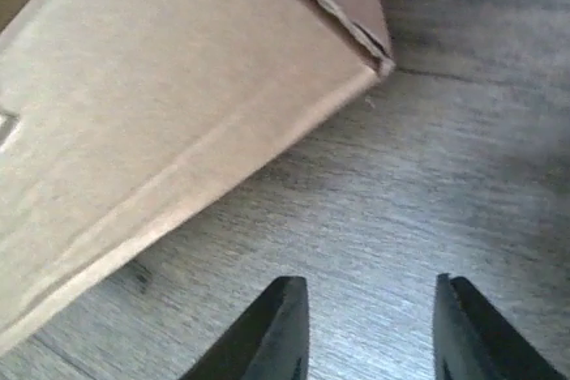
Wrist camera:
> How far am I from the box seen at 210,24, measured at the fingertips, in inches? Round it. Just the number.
2
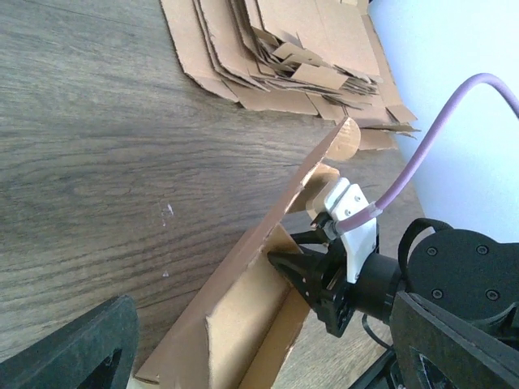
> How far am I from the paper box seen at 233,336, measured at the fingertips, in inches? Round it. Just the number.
9
